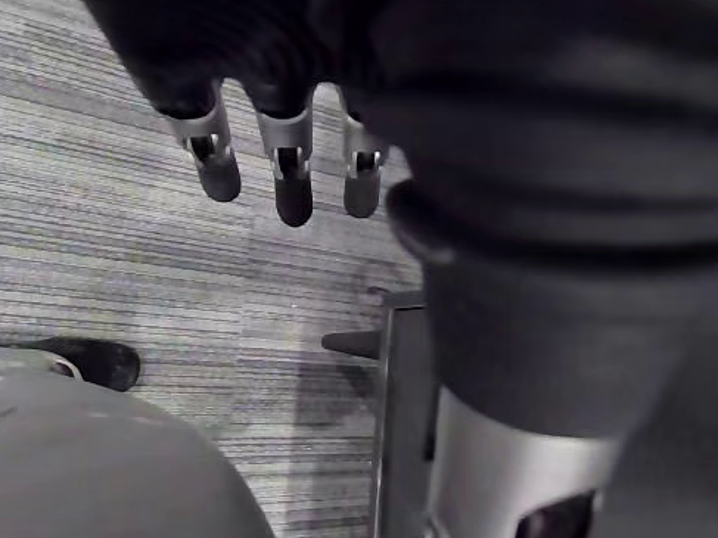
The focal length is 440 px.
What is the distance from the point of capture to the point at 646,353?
0.07m

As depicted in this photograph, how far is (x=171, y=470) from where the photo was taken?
0.414 ft

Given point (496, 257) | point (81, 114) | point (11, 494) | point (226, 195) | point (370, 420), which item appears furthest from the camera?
point (370, 420)

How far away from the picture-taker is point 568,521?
7.9 centimetres

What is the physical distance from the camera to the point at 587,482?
0.250ft

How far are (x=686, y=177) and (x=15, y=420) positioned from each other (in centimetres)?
16.8

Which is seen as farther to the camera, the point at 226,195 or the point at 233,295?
the point at 233,295

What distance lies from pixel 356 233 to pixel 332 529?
42.1 cm

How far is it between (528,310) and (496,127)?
0.03 metres

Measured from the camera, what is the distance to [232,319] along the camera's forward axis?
577mm

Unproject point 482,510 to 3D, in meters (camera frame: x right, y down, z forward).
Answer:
(0.021, 0.041, 0.077)

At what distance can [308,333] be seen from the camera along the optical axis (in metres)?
0.62

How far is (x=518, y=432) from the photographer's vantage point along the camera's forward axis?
7.2cm

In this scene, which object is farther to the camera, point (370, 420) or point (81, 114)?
point (370, 420)

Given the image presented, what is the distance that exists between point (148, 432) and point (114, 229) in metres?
0.46

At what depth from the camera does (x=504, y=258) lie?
6.6 cm

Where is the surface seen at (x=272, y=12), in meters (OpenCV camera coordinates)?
(-0.015, -0.044, 0.076)

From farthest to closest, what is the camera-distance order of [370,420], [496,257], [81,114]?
[370,420] → [81,114] → [496,257]

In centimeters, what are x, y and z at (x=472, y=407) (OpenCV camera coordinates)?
(1.9, 2.4, 7.7)

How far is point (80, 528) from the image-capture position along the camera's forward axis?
98 mm

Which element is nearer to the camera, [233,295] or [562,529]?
[562,529]

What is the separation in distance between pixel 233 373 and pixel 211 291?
0.11 m
